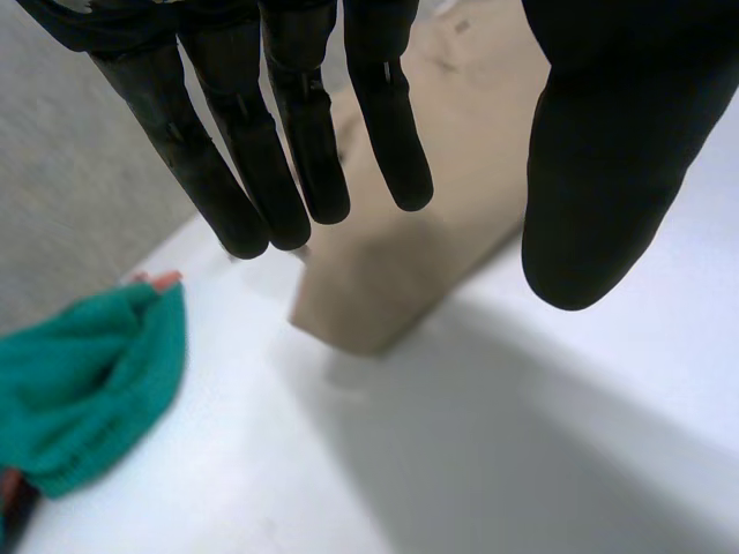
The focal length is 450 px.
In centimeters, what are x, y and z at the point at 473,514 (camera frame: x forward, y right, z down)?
(14.1, 3.2, 7.3)

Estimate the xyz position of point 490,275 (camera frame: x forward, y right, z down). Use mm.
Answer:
(198, 52, -2)

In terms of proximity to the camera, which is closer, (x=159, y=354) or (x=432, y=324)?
(x=432, y=324)

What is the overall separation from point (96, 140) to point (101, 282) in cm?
19.7

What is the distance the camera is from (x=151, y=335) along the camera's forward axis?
0.368 metres

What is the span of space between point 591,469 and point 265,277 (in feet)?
0.898

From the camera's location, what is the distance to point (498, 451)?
0.149 m

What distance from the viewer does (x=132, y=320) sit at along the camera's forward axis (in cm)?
37.6

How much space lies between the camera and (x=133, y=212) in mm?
633

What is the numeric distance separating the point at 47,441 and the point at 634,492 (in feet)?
1.040

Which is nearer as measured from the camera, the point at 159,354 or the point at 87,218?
the point at 159,354

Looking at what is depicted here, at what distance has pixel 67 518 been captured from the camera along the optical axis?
253mm

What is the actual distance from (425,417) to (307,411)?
0.069 m

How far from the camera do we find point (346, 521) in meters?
0.166

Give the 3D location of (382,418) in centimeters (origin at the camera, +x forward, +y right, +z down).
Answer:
(18.5, 0.5, 5.6)

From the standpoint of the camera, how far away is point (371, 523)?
0.159 metres

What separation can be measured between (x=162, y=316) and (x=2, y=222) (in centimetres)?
34.7

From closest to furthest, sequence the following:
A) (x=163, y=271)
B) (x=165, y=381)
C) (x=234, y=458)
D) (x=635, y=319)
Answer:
(x=635, y=319) < (x=234, y=458) < (x=165, y=381) < (x=163, y=271)

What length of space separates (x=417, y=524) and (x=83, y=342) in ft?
1.009

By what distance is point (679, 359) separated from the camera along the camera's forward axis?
14.3 centimetres

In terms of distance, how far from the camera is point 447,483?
0.501ft

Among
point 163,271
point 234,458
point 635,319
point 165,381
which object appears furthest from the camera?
point 163,271

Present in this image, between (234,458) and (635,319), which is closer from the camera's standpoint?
(635,319)
